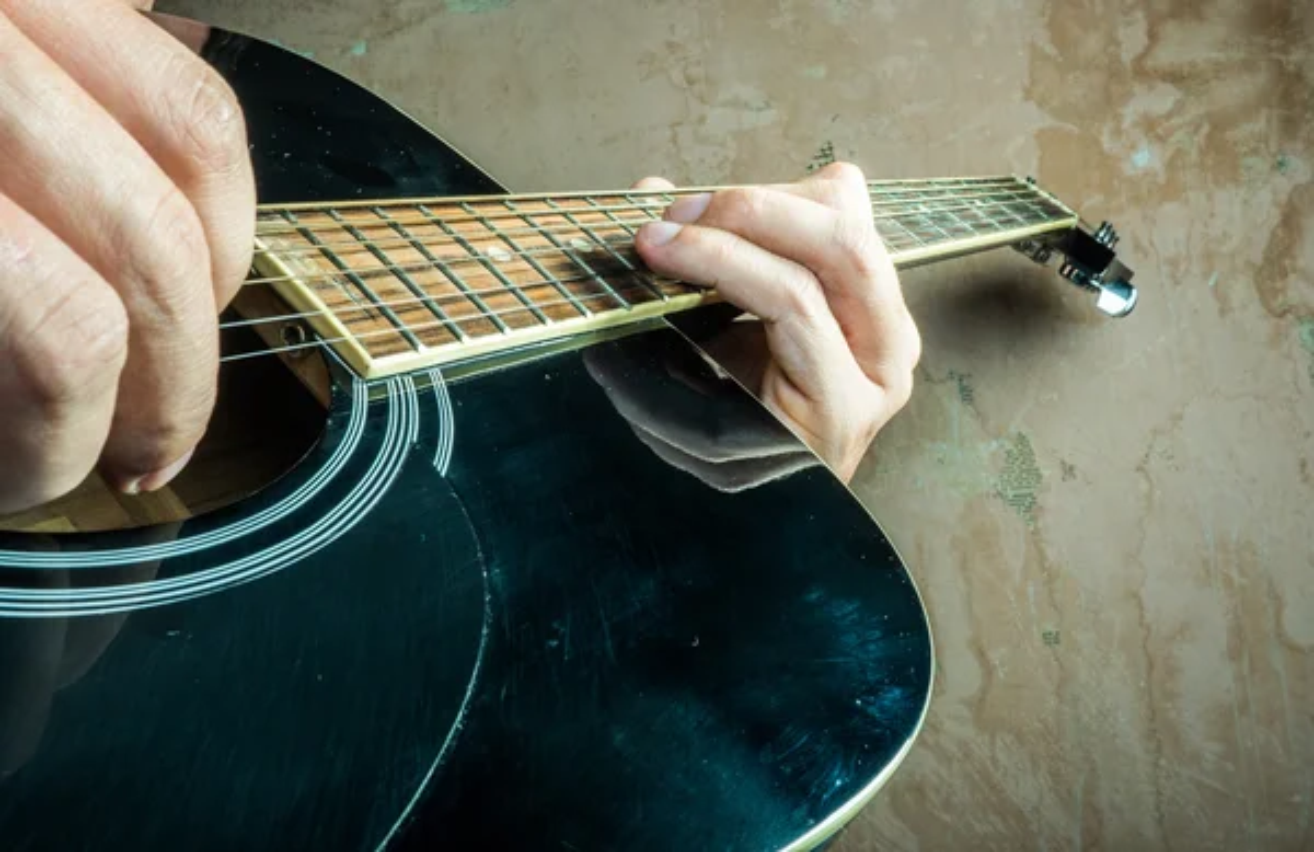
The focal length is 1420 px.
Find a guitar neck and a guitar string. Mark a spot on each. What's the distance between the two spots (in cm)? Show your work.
Guitar neck: pixel (557, 263), depth ~ 61.9 cm
Guitar string: pixel (489, 290), depth ~ 58.0 cm
Offset in the image plane ~ 2.9 cm
Depth offset = 61.9 - 58.0 = 3.9 cm
Distance = sqrt(offset in the image plane**2 + depth offset**2) = sqrt(2.9**2 + 3.9**2) = 4.9 cm
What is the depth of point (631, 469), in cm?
54.9
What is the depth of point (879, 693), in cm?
51.1
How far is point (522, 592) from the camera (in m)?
0.487
